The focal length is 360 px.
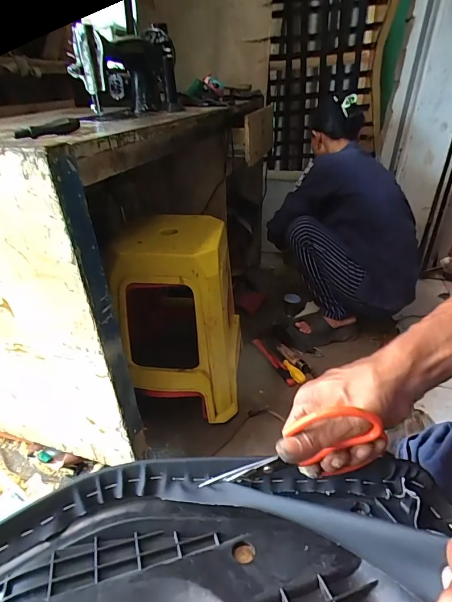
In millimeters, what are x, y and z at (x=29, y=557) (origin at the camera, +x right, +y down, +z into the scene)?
(-175, 228, 324)

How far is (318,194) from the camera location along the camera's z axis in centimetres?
117.3

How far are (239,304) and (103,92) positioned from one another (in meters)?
0.81

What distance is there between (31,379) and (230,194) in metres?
0.93

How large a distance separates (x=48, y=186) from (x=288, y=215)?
87.3cm

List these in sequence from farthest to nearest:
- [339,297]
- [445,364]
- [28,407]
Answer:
[339,297] → [28,407] → [445,364]

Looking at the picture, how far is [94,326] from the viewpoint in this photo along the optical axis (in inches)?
23.26

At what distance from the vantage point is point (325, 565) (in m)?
0.31

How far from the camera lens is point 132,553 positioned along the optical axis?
319 millimetres

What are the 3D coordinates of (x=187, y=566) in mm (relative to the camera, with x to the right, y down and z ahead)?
(-33, 225, 309)

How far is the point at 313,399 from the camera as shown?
336 millimetres

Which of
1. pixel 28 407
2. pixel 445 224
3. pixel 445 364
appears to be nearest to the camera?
pixel 445 364

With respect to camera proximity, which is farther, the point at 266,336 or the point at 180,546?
the point at 266,336

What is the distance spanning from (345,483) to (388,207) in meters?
1.03

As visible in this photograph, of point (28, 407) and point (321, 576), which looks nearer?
point (321, 576)

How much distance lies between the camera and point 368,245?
3.834 ft

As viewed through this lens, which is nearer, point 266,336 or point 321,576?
point 321,576

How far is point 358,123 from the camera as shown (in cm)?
170.2

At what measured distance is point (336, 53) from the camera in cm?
171.9

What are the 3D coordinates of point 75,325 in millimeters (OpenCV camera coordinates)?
(-250, 41, 606)

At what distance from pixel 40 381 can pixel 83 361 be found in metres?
0.15

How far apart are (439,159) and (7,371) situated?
172.9 centimetres

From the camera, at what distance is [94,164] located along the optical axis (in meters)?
0.57
